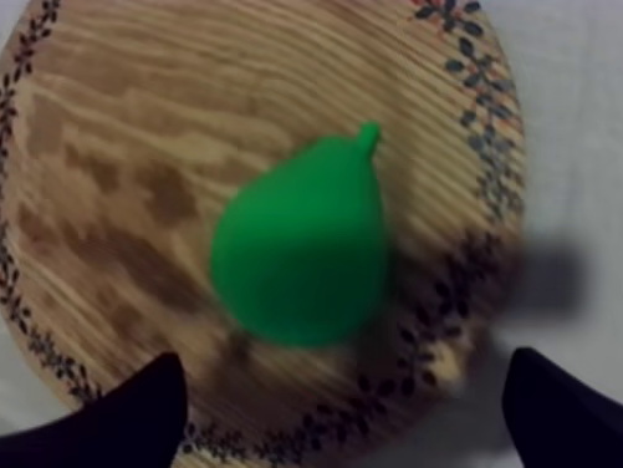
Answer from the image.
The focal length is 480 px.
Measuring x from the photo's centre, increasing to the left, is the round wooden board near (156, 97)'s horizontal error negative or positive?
positive

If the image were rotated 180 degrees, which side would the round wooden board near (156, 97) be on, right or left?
right

